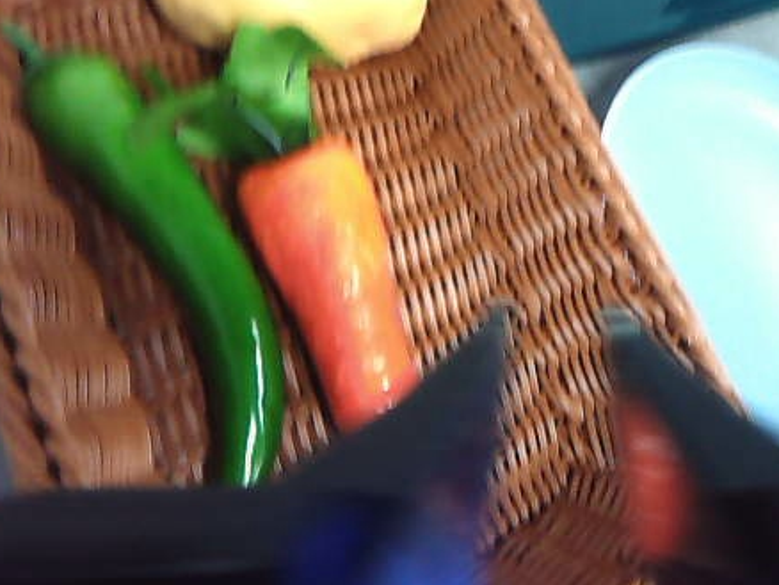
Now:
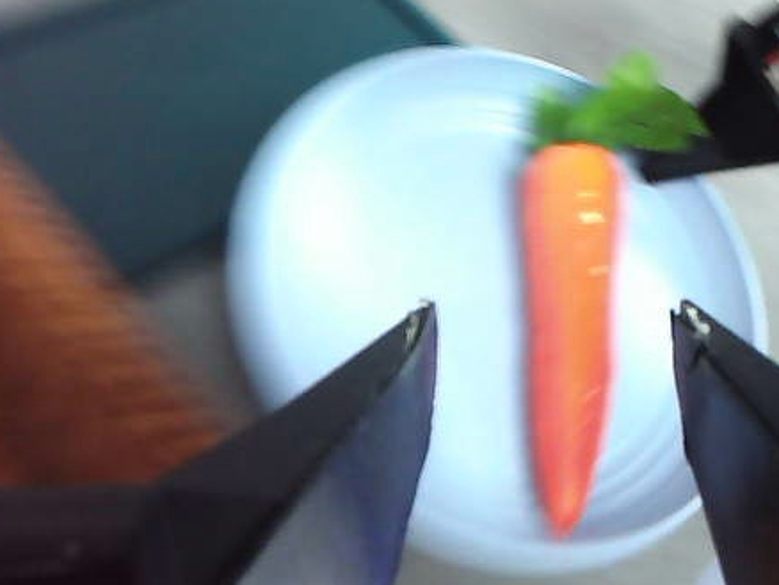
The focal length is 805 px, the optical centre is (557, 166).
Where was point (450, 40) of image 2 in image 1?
out of view
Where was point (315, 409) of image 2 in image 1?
on the gripper
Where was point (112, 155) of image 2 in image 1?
out of view
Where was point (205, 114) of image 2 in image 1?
out of view
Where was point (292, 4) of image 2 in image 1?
out of view
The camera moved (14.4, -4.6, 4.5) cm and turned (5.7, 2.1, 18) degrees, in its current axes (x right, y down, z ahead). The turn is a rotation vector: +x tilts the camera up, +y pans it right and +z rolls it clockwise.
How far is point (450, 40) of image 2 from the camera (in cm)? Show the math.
Match in image 1: out of view, so can't triangulate
Estimated depth ≈ 48.7 cm
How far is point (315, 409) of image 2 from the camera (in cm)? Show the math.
Match in image 1: it moves with the camera, so can't triangulate
Estimated depth ≈ 9.4 cm
